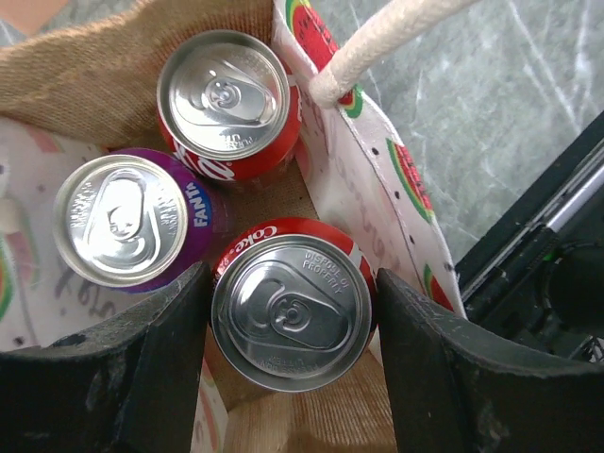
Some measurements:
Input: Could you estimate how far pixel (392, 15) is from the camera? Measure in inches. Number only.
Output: 3.3
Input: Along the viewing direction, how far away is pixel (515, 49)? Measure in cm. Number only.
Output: 27.9
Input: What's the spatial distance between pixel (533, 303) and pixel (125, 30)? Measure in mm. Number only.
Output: 299
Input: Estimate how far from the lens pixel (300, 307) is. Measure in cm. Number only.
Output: 12.5
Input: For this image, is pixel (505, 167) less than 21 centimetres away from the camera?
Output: no
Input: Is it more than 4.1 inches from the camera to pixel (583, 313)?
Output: yes
